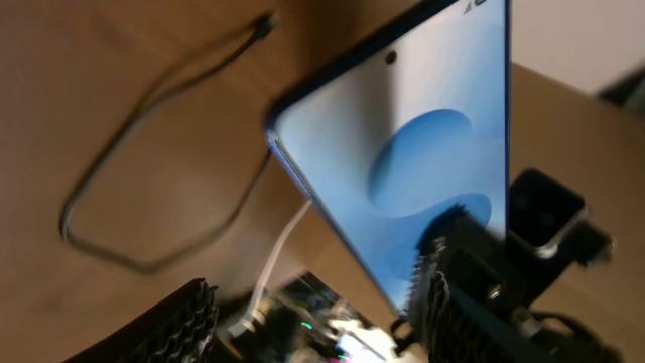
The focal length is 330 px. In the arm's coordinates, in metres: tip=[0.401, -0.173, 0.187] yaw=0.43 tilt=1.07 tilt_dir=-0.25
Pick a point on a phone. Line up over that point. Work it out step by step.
Phone: pixel (388, 127)
Where the gripper would land: left of the image
Offset right in the image ≈ 0.048 m
Offset up in the image ≈ 0.022 m
Image right, in the arm's axes = (cos(yaw), sin(yaw)) = (cos(0.43), sin(0.43)) = (0.909, 0.417)
Image up, in the arm's axes = (-sin(yaw), cos(yaw)) = (-0.417, 0.909)
Move = offset right * image right + offset up * image up = 0.048 * (0.909, 0.417) + 0.022 * (-0.417, 0.909) = (0.034, 0.040) m
New position = tip + move = (0.401, -0.173) + (0.034, 0.040) = (0.435, -0.133) m
Distance to move = sqrt(0.034^2 + 0.040^2) = 0.052 m
Lined up already (within 0.02 m)? 0.052 >= 0.02, so no
